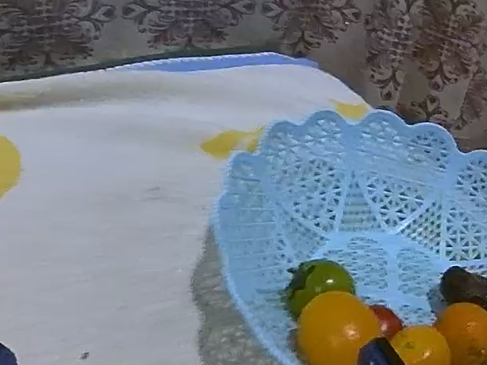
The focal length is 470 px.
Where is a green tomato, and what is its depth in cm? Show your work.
Position in the image: (313, 276)
Edges: (285, 296), (346, 270)
Size in pixels = √((346 - 285)² + (296 - 270)²) = 66 px
Real size ≈ 3.2 cm
Depth = focal length × real size / size in pixels = 470 × 3.2 / 66 = 22.8 cm
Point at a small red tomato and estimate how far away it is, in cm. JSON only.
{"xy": [389, 324], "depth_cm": 20.1}
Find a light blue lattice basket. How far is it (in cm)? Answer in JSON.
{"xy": [381, 196], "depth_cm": 29.1}
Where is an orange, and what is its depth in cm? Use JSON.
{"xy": [466, 324], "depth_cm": 19.2}
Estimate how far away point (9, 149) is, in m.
0.340
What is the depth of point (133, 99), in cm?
37.9
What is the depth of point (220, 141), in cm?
33.5
